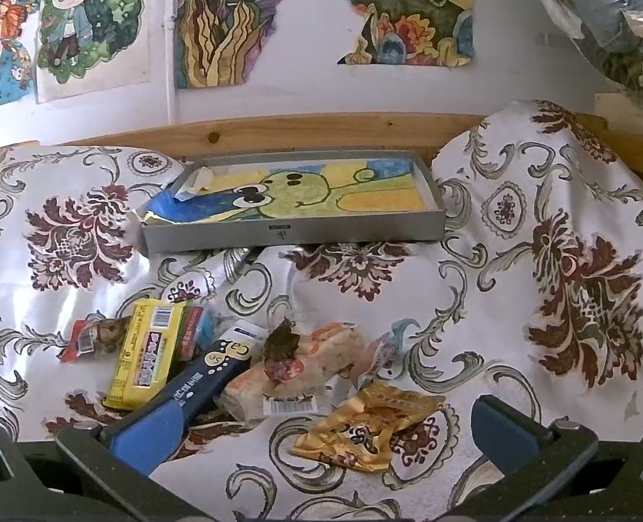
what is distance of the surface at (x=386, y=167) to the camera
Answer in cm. The depth is 68.0 cm.
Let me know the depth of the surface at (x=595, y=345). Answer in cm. The depth is 27.4 cm.
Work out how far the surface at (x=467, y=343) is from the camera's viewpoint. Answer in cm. The camera is 36.1 cm from the surface at (x=467, y=343).
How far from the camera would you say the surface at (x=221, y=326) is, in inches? I'd say 15.9 in.
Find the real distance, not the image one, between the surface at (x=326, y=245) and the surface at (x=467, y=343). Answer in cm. Looks like 19.8 cm.
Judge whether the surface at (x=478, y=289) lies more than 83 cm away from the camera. no
